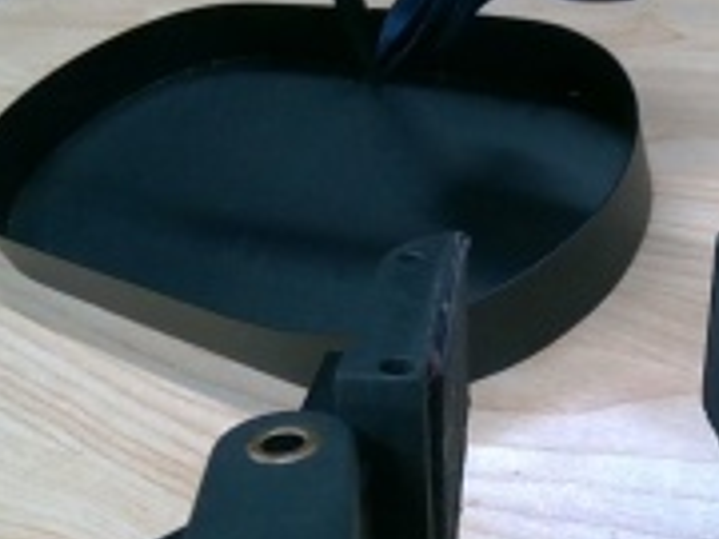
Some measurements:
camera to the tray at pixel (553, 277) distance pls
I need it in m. 0.228 m
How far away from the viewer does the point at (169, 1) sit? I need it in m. 0.536 m
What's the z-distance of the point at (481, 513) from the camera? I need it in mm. 214 mm
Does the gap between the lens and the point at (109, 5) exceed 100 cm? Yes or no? No
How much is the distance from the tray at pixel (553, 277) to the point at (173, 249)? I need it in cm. 16.7 cm
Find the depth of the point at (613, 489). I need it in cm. 20.4 cm
